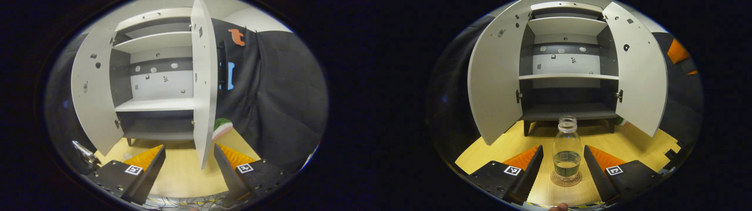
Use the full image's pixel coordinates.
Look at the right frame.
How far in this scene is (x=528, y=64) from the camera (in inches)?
19.86

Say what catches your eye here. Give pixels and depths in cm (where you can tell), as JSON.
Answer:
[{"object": "round coaster", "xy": [566, 184]}, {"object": "yellow wooden counter", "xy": [499, 146], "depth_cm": 34.3}, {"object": "cabinet", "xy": [568, 76], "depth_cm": 36.1}]

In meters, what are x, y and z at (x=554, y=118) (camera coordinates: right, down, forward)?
(-0.036, 0.055, 0.399)

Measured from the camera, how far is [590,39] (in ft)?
1.704

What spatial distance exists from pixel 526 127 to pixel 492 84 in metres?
0.317

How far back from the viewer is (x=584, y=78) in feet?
1.998

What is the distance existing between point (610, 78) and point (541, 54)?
49.1 centimetres

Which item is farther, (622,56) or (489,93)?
(622,56)

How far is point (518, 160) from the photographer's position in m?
0.089

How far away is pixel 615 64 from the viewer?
39.2cm

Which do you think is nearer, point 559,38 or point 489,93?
point 489,93

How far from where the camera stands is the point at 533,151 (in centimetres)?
12.1

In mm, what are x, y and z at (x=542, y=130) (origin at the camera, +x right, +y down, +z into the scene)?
(-120, 158, 519)

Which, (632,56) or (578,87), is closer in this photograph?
(632,56)

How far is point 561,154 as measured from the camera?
15.2 centimetres

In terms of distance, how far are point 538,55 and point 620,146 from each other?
0.795m

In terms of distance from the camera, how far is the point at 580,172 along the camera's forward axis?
9.28 inches

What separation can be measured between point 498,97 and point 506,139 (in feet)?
1.028
